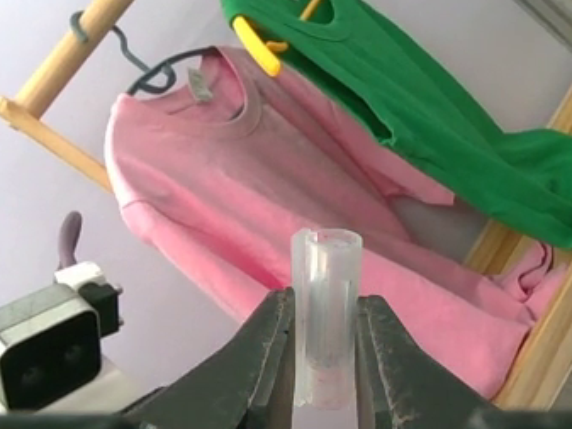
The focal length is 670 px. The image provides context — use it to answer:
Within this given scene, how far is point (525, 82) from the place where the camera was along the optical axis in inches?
35.89

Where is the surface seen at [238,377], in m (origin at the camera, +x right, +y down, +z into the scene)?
(-0.007, 0.023, 0.094)

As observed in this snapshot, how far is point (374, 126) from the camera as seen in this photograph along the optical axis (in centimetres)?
59.5

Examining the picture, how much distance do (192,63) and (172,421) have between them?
0.678 m

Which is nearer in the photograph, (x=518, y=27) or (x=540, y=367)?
(x=540, y=367)

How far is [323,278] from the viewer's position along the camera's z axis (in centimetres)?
14.1

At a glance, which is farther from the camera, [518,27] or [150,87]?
[518,27]

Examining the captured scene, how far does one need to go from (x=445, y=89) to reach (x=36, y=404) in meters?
0.629

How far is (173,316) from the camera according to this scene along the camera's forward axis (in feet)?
2.559

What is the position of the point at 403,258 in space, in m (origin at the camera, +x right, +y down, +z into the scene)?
(0.129, 0.048, 0.724)

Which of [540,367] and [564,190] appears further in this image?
[564,190]

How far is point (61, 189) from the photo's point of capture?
75.9 centimetres

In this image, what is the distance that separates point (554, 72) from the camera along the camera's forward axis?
0.923 metres

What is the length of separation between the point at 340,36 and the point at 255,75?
146 mm

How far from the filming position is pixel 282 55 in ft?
1.892

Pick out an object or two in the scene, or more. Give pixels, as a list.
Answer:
- clear pen cap (325, 277)

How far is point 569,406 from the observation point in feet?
1.950

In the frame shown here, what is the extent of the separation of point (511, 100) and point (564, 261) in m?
0.289
